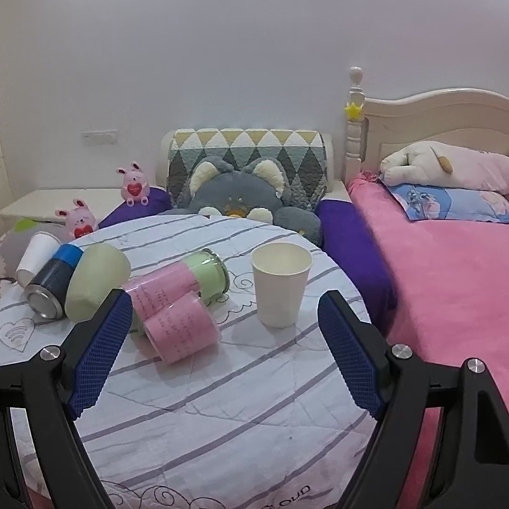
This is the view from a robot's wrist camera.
Along its longest axis, the white paper cup near column 280, row 264 measures 10.2 centimetres.
Of the white paper cup near column 280, row 264 and the pink blanket near column 466, row 279, the one with the larger depth is the pink blanket.
A gripper closing on the white paper cup near column 280, row 264 needs an opening of about 5.5 centimetres.
